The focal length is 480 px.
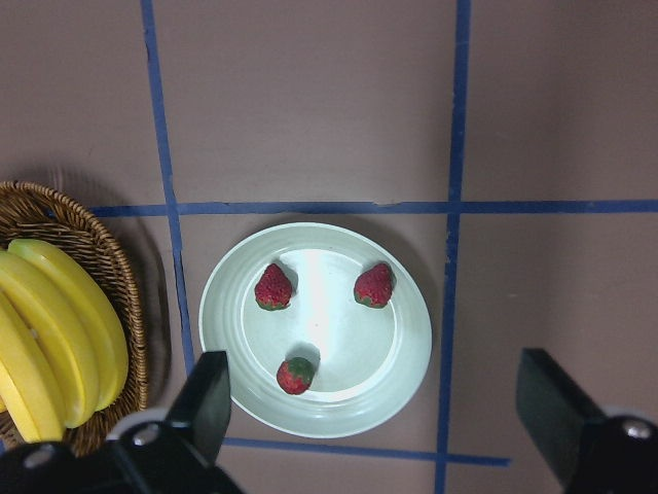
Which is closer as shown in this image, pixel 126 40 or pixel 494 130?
pixel 494 130

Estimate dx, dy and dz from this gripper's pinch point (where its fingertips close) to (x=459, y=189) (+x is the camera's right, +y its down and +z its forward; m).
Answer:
(0.083, -0.082, 0.212)

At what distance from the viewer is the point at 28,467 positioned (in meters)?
0.089

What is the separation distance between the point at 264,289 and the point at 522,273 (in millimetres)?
206

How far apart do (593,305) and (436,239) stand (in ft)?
0.441

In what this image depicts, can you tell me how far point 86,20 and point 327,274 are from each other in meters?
0.280

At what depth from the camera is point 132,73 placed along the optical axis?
0.388 m

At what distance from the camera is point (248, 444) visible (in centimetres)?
47.3

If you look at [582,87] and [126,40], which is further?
[126,40]

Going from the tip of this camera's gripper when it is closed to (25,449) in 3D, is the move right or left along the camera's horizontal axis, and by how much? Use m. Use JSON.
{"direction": "left", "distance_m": 0.072}

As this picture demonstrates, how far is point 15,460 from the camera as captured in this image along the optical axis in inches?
3.58

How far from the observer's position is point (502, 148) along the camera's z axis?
14.10 inches

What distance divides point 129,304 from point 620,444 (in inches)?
15.51

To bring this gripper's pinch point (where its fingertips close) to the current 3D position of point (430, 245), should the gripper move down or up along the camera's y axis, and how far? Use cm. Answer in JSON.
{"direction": "up", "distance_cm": 3.9}

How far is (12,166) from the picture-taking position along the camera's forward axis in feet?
1.406

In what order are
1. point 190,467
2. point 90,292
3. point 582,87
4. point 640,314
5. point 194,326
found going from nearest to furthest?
point 190,467 < point 582,87 < point 640,314 < point 90,292 < point 194,326

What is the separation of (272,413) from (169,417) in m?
0.342

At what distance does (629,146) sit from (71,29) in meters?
0.439

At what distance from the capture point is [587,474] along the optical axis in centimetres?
8.3

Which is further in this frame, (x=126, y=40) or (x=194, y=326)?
(x=194, y=326)

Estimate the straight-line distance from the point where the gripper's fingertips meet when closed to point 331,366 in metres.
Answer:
0.275

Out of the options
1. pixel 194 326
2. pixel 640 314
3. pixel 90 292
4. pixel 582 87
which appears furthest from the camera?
pixel 194 326

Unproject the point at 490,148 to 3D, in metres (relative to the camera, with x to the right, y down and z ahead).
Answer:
(0.115, -0.073, 0.360)

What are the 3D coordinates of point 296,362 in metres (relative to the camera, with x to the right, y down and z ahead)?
(-0.034, 0.100, 0.410)

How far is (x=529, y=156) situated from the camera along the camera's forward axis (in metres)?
0.357

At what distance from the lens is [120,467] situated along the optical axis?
9.1cm

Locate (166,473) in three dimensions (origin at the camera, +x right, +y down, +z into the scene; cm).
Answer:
(-3.0, 4.0, 8.5)
